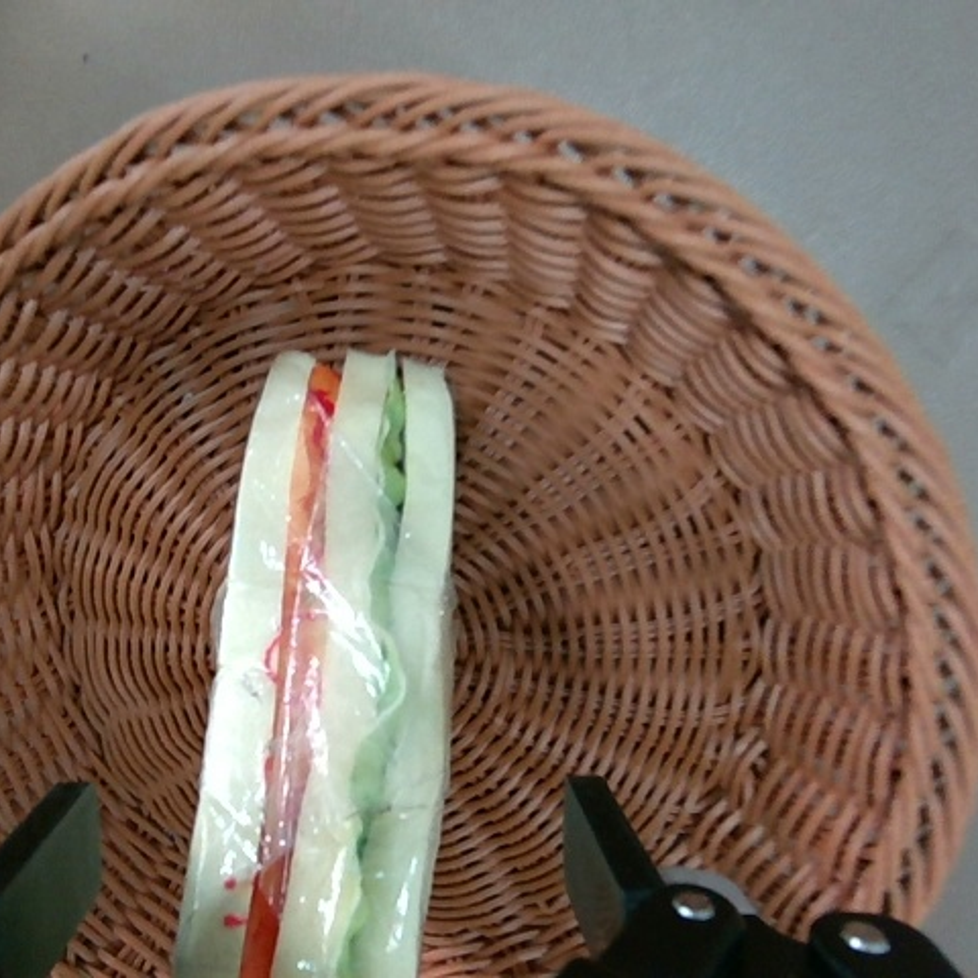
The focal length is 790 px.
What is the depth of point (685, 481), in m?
0.22
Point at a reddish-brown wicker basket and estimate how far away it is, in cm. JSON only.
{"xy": [685, 512], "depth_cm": 22.0}
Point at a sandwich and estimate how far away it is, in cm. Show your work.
Position in the image: (337, 673)
Endpoints: (216, 655), (449, 688)
Size in pixels = √((449 − 216)² + (688 − 655)²) = 235 px
True size ≈ 5.0 cm
Distance from the camera = focal length × true size / size in pixels = 790 × 5.0 / 235 = 16.8 cm
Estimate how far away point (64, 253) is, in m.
0.20
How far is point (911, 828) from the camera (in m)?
0.18
